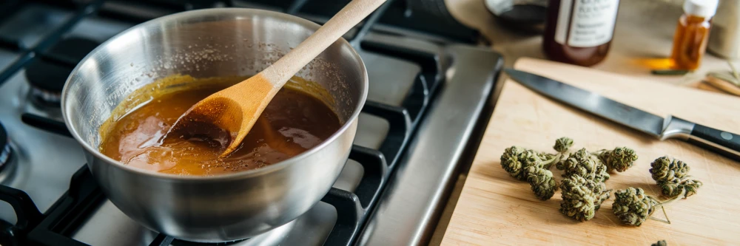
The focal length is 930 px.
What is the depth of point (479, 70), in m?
0.809
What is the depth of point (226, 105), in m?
0.669
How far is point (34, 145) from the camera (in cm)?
72.9
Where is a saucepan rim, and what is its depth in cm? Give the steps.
Location: (234, 173)
Opposite edges: (61, 107), (368, 89)
Apparent size = sqrt((368 - 61)^2 + (107 - 89)^2) = 308 px
Real size ≈ 18.8 cm
Distance from the camera = focal length * real size / apparent size = 930 * 18.8 / 308 = 56.8 cm
